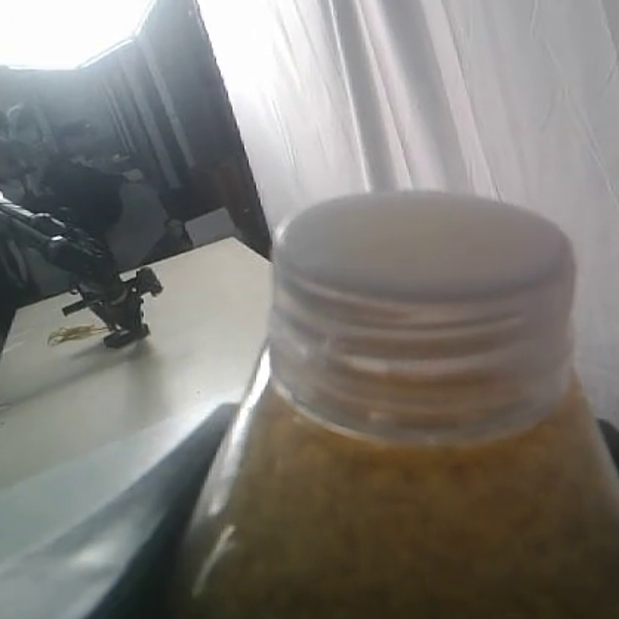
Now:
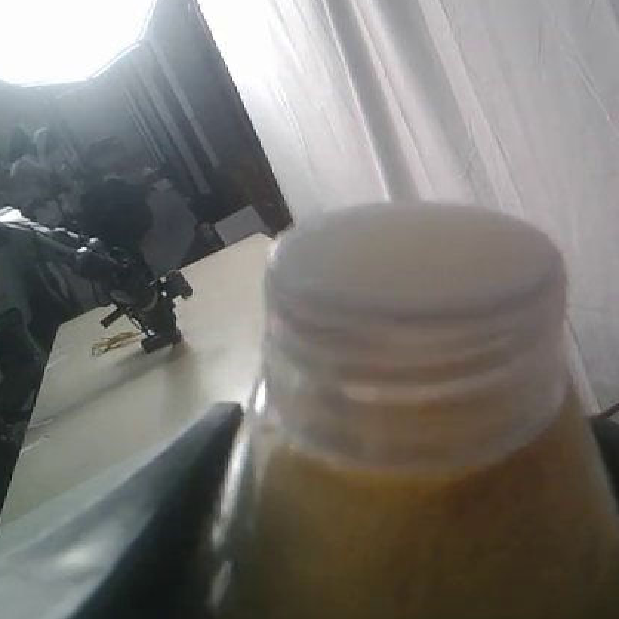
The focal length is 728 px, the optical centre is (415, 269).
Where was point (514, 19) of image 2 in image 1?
[529, 82]
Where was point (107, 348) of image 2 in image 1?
[64, 339]
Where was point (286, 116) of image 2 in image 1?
[277, 129]
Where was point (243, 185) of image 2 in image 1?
[219, 186]
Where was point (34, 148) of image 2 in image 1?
[6, 125]
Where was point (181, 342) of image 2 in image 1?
[145, 341]
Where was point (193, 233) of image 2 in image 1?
[162, 229]
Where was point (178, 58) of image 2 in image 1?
[166, 57]
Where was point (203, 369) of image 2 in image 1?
[168, 371]
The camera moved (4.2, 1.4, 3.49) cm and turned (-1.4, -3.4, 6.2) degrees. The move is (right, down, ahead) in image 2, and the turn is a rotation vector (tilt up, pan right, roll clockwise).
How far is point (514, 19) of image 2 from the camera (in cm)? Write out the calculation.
In image 1: (529, 82)
Lens distortion: small
Corrected for the turn = (529, 82) rotated by (1.4, 3.4, -6.2) degrees = (552, 47)
Disparity in x = 552 - 514 = 38 px
Pixels from centre = 552 - 415 = 137 px
Depth = (focal length × move right - pixels from centre × move ahead) / disparity = (728 × 4.2 - 137 × 3.49) / 38 = (3057.6 - 478.13) / 38 = 2579.47 / 38 = 67.9 cm
